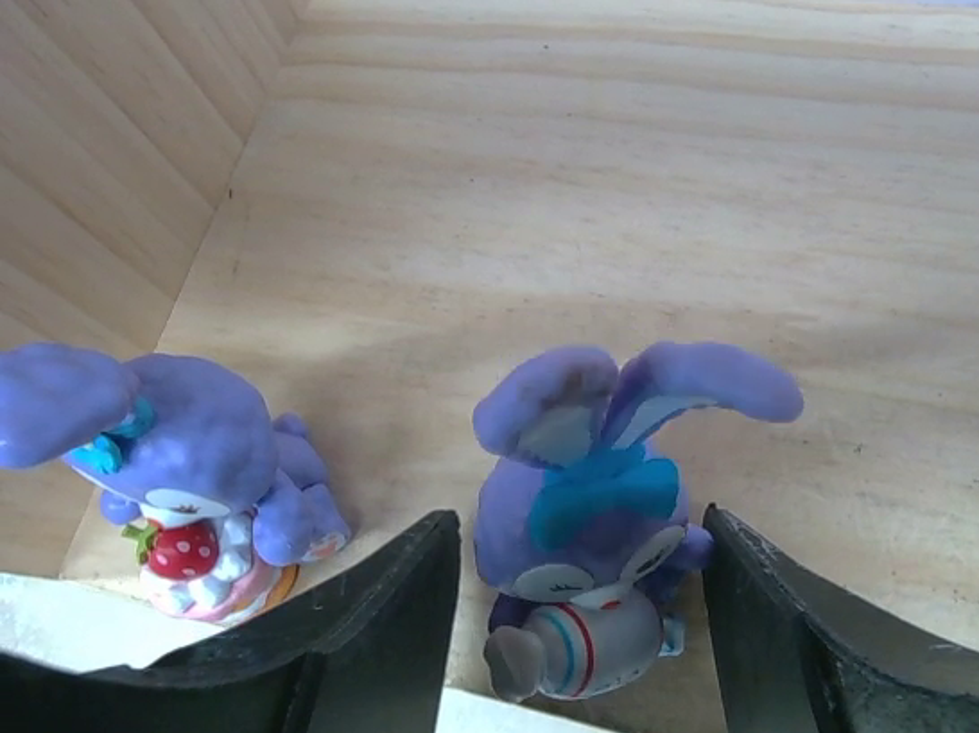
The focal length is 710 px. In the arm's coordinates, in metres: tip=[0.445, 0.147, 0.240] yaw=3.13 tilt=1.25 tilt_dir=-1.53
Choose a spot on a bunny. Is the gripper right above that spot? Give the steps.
Bunny: at (587, 545)
Where the gripper would land: (581, 525)
Error right in the image ≈ 0.005 m
Error up in the image ≈ -0.011 m
Image right, in the arm's axes = (cos(yaw), sin(yaw)) = (cos(3.13), sin(3.13)) = (-1.000, 0.012)
Image up, in the arm's axes = (-sin(yaw), cos(yaw)) = (-0.012, -1.000)
Move = error right × image right + error up × image up = 0.005 × (-1.000, 0.012) + (-0.011) × (-0.012, -1.000) = (-0.005, 0.011) m
Goal = tip + move = (0.445, 0.147) + (-0.005, 0.011) = (0.440, 0.158) m
Length of the move = √((-0.005)² + 0.011²) = 0.012 m
Lined up (within 0.02 m)? 0.012 < 0.02, so yes
